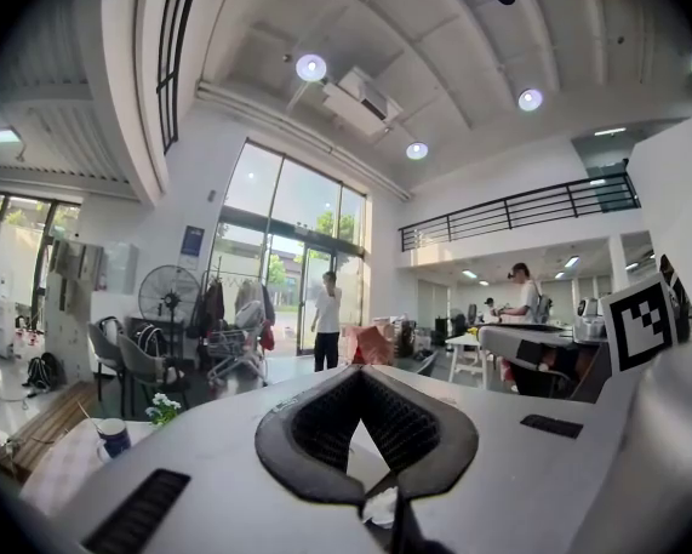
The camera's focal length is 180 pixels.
Which of the point at (493, 247) and the point at (481, 297) is the camera farther from? The point at (481, 297).
Which one's further back, the point at (458, 189) or the point at (378, 195)? The point at (378, 195).
how far away is the point at (224, 180) from the camera in this shot About 2.89m.
Please tell me the depth of the point at (501, 140) as seen from the camera. About 3.39m.
Give the 3D distance separating the point at (493, 247) and the point at (224, 180). About 5.96m.
